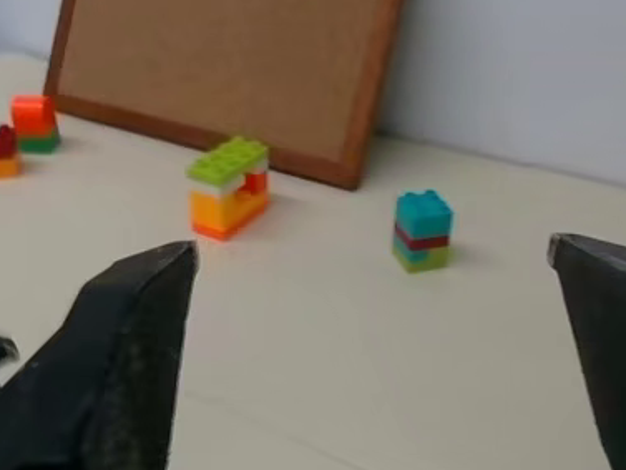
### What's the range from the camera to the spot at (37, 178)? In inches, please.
about 24.6 inches

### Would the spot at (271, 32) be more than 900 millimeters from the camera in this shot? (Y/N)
N

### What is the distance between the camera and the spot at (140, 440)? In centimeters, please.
about 7.5 centimeters

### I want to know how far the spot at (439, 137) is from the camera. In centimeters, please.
about 75.1 centimeters

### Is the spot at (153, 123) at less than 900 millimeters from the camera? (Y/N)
Y

